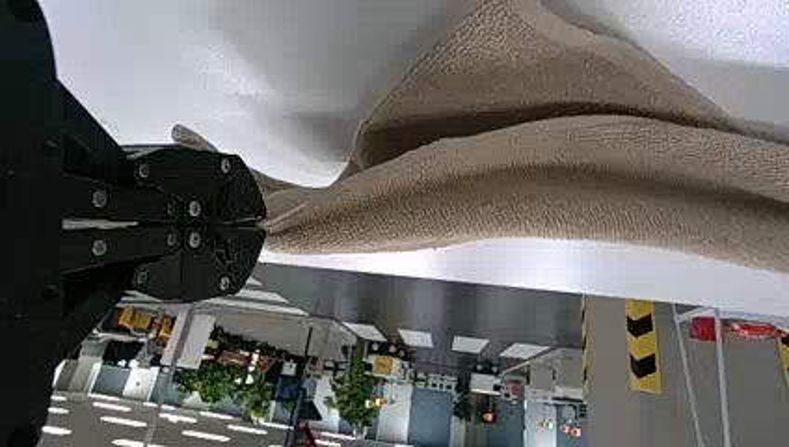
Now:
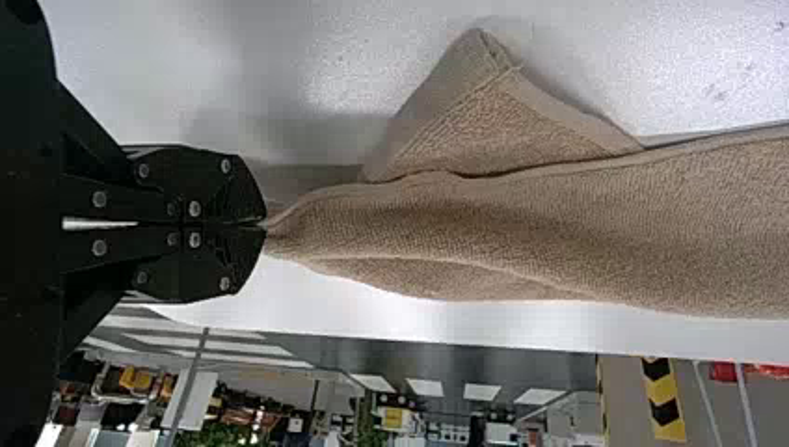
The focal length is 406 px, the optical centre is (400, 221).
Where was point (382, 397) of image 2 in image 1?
[373, 346]
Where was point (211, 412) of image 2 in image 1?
[208, 353]
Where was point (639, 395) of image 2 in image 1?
[621, 348]
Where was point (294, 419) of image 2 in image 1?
[288, 363]
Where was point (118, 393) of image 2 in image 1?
[118, 331]
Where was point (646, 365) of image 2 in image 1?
[630, 322]
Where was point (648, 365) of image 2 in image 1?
[632, 322]
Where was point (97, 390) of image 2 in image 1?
[98, 327]
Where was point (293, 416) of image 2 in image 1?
[287, 360]
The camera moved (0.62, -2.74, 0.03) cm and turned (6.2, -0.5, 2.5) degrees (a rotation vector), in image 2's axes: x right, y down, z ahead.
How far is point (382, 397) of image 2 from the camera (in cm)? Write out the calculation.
Match in image 1: (373, 346)
Lens distortion: small
With the camera's turn undone = (373, 346) rotated by (-6.2, 0.5, -2.5) degrees = (382, 397)
Disparity in x = 382 - 382 = 0 px, too small to triangulate
Estimated depth ≈ 826.7 cm
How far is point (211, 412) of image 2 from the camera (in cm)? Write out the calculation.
Match in image 1: (208, 353)
Lens distortion: small
With the camera's turn undone = (208, 353) rotated by (-6.2, 0.5, -2.5) degrees = (211, 412)
Disparity in x = 211 - 211 = 0 px, too small to triangulate
Estimated depth ≈ 832.7 cm
